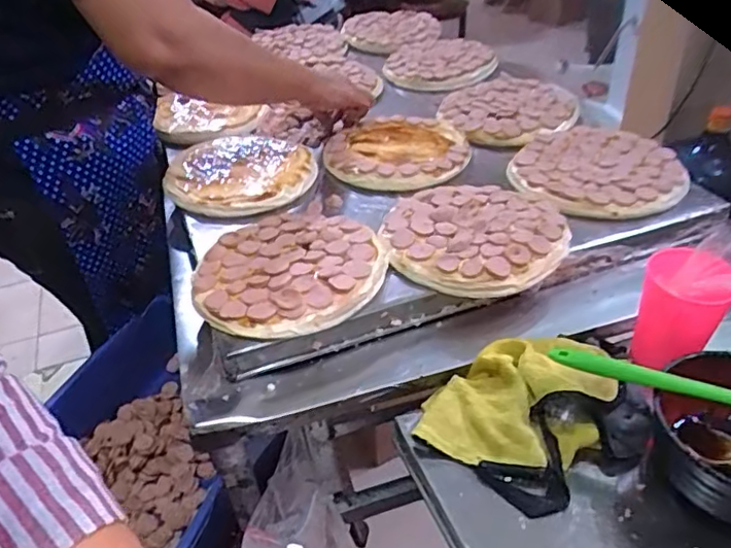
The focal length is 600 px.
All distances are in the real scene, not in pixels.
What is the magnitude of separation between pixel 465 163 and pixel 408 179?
96 mm

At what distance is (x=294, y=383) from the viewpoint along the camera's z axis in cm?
57.2

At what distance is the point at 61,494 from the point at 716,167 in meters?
1.733

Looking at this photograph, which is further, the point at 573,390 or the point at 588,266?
the point at 588,266

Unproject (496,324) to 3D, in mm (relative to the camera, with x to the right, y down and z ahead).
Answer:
(134, 52, 615)

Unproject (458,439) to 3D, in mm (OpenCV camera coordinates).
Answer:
(81, 143, 523)

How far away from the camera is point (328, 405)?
1.801ft

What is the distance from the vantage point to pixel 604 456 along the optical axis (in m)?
0.514

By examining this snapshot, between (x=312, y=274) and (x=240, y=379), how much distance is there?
12.2 centimetres

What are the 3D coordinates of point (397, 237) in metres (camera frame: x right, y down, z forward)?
(0.035, -0.039, 0.648)

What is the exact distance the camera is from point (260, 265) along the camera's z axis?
624 mm

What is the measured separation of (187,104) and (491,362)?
66.0cm

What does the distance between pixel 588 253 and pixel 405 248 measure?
0.203m

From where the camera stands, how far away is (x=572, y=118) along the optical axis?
885mm

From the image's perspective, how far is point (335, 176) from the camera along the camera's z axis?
2.651 feet

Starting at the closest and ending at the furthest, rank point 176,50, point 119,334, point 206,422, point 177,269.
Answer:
point 206,422 < point 176,50 < point 177,269 < point 119,334

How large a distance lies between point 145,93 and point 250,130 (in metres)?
0.152

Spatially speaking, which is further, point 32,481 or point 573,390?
point 573,390

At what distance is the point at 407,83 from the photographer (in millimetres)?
1035

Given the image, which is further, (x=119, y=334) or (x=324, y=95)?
(x=119, y=334)

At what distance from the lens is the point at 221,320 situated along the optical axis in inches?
22.49

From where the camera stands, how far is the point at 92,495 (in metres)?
0.291

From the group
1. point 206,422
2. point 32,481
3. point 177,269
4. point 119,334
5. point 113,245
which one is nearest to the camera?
point 32,481
